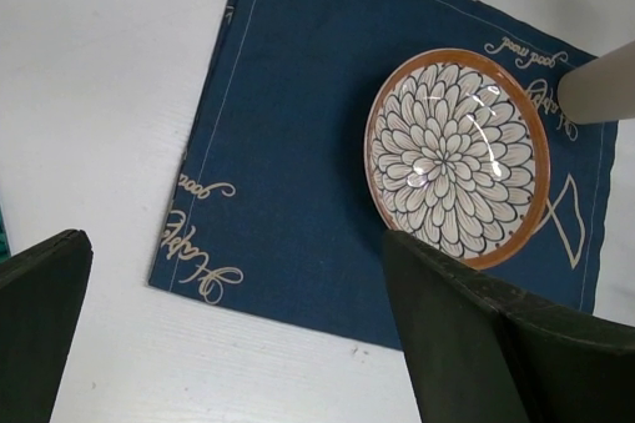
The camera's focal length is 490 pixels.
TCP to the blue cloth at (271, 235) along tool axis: 14.9 cm.
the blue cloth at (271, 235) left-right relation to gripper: Right.
